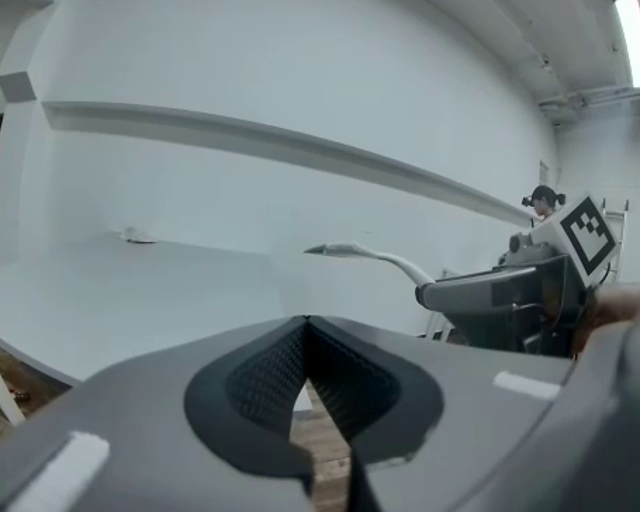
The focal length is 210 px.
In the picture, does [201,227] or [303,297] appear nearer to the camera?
[201,227]

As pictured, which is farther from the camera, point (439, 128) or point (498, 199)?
point (498, 199)

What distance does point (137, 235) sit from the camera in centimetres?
91.7

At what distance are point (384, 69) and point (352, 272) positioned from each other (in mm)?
1415

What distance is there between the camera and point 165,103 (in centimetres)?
74.2

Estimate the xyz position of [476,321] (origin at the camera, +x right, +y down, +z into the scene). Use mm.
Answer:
(140, 64, 171)

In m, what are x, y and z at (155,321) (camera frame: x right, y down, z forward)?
(-0.417, 0.186, 0.464)

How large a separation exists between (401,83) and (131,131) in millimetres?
1761

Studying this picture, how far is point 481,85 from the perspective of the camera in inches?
52.27

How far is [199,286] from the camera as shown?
0.711m

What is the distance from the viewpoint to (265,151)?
1108 millimetres

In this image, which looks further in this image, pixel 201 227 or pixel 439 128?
pixel 439 128

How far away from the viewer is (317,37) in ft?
2.802

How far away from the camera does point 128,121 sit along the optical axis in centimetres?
80.0

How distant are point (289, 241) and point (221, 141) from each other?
0.725 metres

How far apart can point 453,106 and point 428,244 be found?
45.39 inches

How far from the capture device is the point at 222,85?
2.645ft

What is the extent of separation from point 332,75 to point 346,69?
4.39 inches

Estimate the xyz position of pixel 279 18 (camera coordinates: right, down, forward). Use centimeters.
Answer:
(-22.4, -136.3, 75.4)

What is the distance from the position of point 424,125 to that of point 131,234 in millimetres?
1968

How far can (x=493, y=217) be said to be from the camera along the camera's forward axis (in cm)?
192.0

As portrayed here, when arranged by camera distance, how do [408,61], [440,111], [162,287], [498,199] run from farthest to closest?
[498,199]
[440,111]
[408,61]
[162,287]

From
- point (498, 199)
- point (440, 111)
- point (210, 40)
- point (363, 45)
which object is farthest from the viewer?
point (498, 199)
